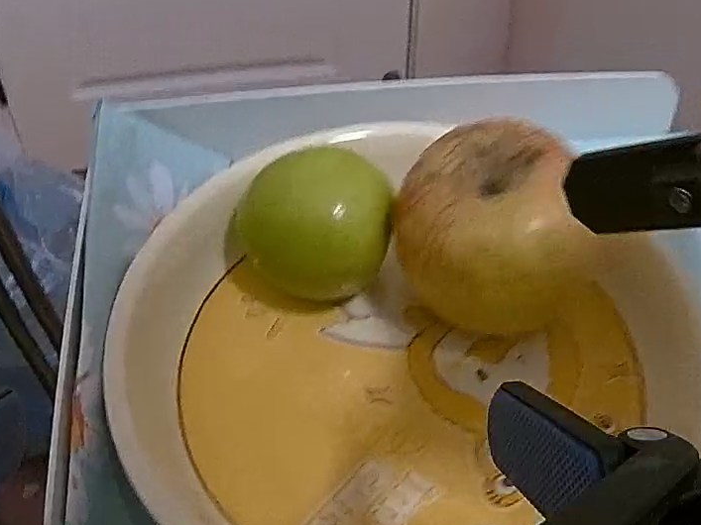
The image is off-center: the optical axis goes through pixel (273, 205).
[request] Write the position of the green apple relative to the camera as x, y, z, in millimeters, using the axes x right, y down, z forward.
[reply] 18, 0, 241
